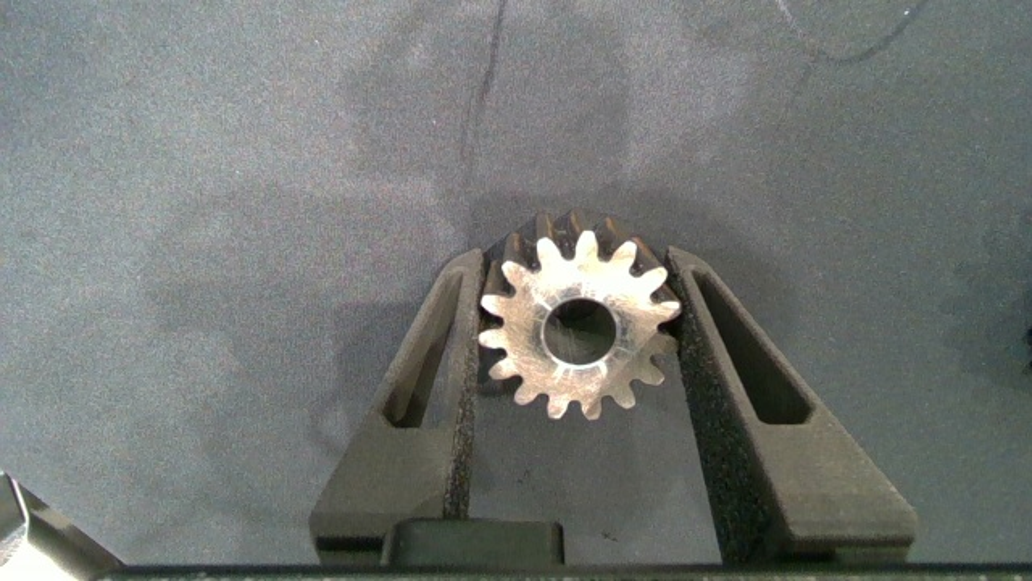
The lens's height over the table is 0.120 m.
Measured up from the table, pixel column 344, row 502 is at 0.068 m.
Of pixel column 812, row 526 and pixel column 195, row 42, pixel column 195, row 42 is lower.
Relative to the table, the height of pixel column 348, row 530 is 0.071 m.
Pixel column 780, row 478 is 0.066 m above the table.
